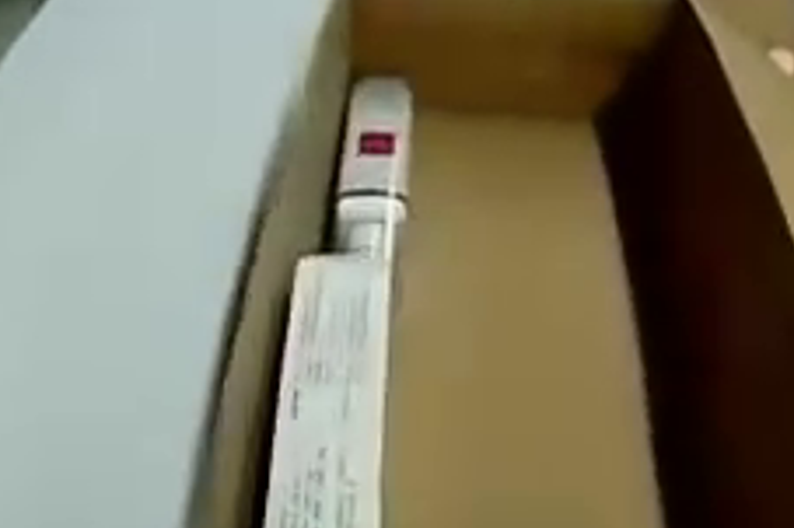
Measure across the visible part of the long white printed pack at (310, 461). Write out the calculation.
Actual size ≈ 2.6 cm
Edge pixels: (271, 460), (380, 464)
Apparent size = √((380 - 271)² + (464 - 460)²) = 109 px
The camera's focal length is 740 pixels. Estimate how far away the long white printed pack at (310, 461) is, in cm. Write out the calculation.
Distance from the camera = focal length × actual size / apparent size = 740 × 2.6 / 109 = 17.7 cm
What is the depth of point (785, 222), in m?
0.21
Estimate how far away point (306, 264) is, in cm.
21.0
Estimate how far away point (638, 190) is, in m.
0.33
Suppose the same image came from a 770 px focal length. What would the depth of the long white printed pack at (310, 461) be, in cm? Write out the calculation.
Distance from the camera = focal length × actual size / apparent size = 770 × 2.6 / 109 = 18.4 cm
